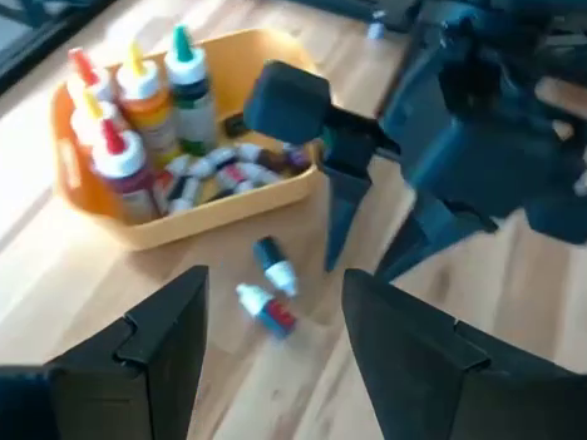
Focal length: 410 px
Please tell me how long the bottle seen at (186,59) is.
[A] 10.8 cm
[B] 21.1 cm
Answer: A
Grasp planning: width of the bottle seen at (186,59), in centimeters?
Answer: 3.1 cm
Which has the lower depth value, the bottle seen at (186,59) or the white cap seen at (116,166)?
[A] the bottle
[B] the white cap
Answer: B
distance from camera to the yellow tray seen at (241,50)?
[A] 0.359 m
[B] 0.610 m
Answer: A
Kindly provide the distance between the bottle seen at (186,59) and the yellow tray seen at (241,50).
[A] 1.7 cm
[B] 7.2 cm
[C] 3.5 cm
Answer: B
